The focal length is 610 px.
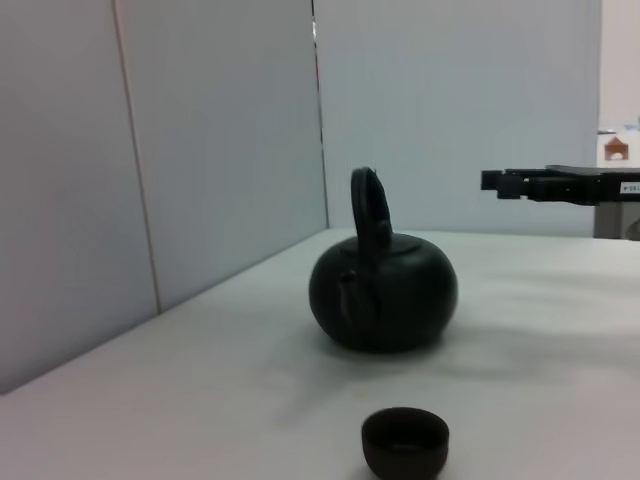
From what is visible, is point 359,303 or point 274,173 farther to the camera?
point 274,173

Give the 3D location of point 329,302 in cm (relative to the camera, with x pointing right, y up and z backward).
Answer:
(1.4, -5.1, -51.7)

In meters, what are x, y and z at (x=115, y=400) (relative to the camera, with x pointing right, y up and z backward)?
(-0.156, -0.125, -0.485)

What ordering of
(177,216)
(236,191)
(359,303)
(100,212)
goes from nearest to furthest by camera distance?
(359,303), (100,212), (177,216), (236,191)

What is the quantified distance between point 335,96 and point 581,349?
577 millimetres

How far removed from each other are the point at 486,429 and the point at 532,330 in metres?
0.17

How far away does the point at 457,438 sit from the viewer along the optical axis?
39.5 centimetres

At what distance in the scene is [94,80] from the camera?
57.8 cm

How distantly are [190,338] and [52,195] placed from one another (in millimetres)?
183

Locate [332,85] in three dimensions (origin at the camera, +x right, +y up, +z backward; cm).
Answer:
(3.0, 24.4, -94.8)

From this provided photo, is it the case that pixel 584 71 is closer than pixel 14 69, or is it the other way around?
pixel 14 69

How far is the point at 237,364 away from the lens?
53.1cm

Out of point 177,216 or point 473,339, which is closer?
point 473,339

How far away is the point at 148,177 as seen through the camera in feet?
2.12

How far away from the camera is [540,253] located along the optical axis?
77.6cm

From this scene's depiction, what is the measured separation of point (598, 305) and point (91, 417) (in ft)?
1.53

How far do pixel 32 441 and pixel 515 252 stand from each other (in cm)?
59.4

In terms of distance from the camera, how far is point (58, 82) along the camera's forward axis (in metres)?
0.54

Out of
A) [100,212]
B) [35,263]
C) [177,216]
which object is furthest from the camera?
[177,216]

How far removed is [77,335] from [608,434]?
1.489 ft

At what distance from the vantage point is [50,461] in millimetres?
409

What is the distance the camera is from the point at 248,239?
81.1 centimetres

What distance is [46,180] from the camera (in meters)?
0.54
